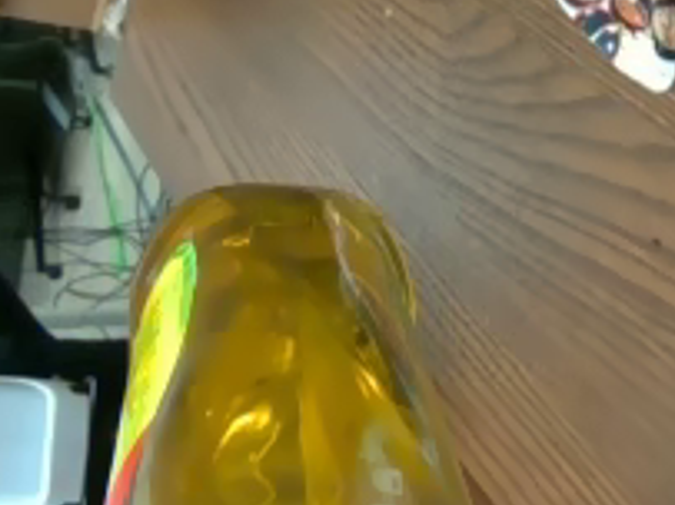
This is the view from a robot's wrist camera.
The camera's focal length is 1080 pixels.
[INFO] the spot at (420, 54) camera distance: 55.2 centimetres
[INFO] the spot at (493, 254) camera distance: 48.9 centimetres
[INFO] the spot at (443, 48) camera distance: 53.4 centimetres
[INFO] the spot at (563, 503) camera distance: 43.7 centimetres
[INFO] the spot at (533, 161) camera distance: 47.0 centimetres
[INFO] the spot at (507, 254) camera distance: 48.2 centimetres
